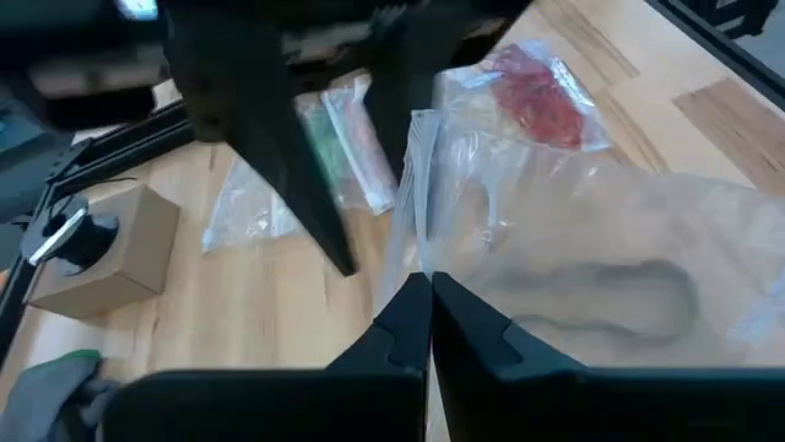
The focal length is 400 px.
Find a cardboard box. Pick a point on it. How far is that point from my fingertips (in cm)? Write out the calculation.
Where the fingertips would meet: at (431, 293), depth ~ 11.0 cm
Cardboard box: at (124, 280), depth ~ 35.5 cm
Ahead = object depth - fingertip depth = 35.5 - 11.0 = 24.5 cm
Right of the fingertips ~ -25.5 cm
Down from the fingertips ~ 3.2 cm
Distance = sqrt(ahead**2 + right**2 + down**2) = sqrt(24.5**2 + (-25.5)**2 + 3.2**2) = 35.5 cm
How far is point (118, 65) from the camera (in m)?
0.120
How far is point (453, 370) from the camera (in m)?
0.079
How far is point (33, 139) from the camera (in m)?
1.712
